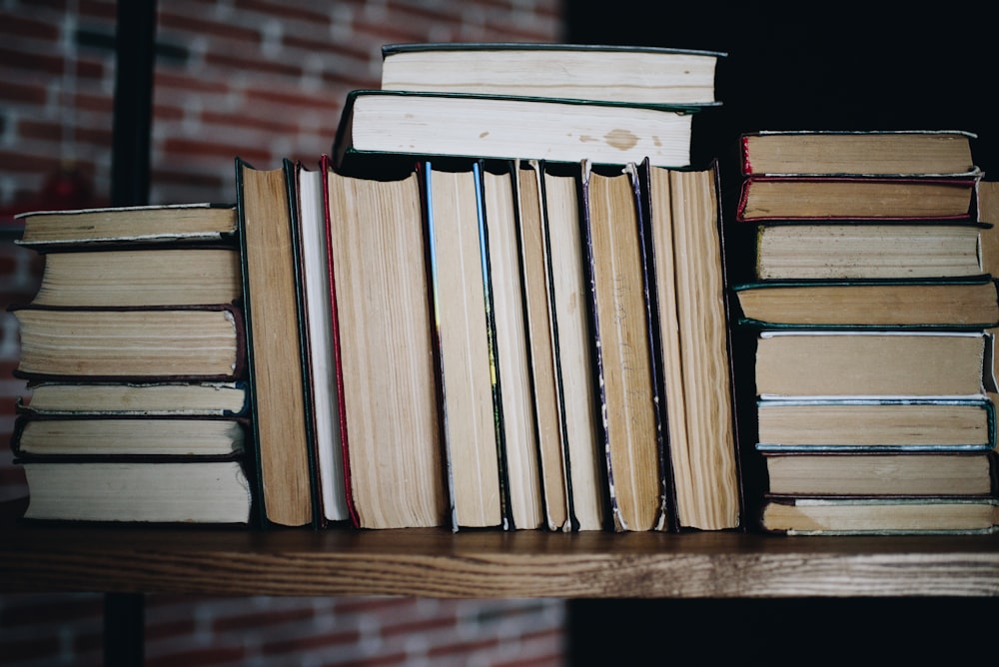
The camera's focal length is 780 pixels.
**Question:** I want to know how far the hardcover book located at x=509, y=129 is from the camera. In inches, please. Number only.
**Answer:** 17.7

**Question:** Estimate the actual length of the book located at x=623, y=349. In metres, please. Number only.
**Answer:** 0.198

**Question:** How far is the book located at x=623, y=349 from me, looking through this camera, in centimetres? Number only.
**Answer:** 43.4

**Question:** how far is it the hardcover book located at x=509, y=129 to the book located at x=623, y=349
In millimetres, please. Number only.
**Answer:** 142

